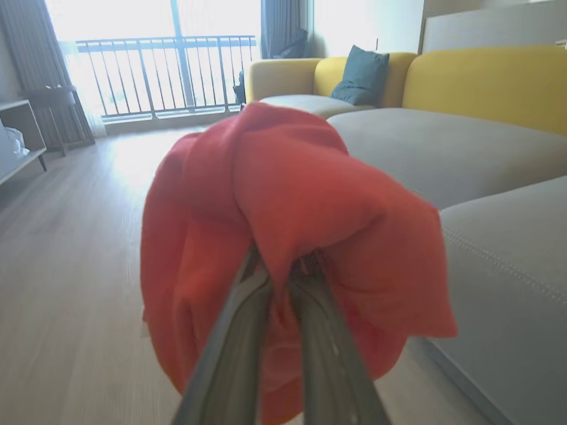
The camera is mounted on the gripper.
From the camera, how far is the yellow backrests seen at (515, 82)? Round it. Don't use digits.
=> One hundred ten centimetres
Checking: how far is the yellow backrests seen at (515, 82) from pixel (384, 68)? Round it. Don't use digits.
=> Seventy-five centimetres
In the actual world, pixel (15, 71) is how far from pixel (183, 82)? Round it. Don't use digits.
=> One hundred forty-nine centimetres
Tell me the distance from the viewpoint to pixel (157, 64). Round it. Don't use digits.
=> Three hundred seven centimetres
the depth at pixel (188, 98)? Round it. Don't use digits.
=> Three hundred thirty-three centimetres
